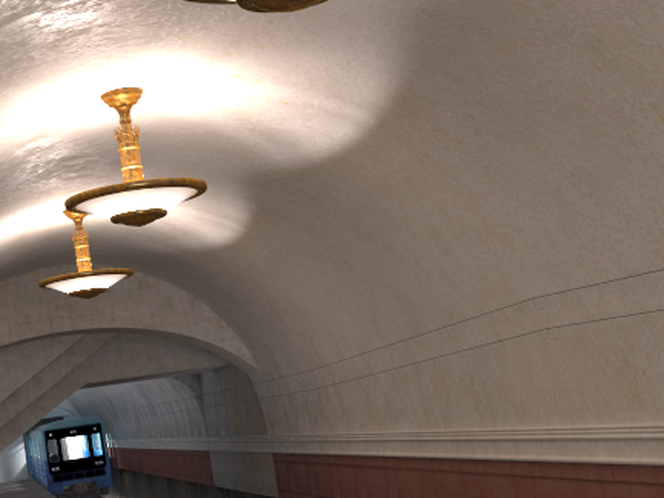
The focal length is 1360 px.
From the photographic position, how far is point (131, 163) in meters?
9.43

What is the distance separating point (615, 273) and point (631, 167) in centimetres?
105

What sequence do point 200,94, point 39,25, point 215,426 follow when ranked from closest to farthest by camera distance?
point 39,25 < point 200,94 < point 215,426

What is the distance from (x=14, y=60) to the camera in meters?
7.79

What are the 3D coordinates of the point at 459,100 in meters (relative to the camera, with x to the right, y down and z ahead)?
(0.77, -0.91, 8.50)

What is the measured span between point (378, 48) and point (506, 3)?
1305 mm

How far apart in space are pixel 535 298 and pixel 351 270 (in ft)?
11.4

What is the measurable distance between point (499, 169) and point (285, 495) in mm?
11321

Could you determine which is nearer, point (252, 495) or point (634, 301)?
point (634, 301)

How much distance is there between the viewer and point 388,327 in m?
13.1

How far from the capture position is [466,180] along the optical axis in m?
9.49

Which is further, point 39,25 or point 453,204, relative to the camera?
point 453,204

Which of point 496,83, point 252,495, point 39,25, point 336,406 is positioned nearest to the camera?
point 39,25

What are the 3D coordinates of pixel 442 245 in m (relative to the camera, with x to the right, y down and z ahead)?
(0.85, -0.02, 10.76)

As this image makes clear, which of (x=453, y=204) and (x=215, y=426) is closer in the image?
(x=453, y=204)

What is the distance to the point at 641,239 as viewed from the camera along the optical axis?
8135 mm

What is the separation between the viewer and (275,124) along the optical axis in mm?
10355

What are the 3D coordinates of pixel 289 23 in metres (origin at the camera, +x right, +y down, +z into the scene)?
(-0.26, -1.33, 8.15)

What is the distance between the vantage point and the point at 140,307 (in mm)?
18918

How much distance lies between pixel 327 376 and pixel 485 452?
4599mm

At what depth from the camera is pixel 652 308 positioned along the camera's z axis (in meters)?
8.39

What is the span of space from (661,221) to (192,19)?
9.59 feet

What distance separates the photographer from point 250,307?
17.3 m
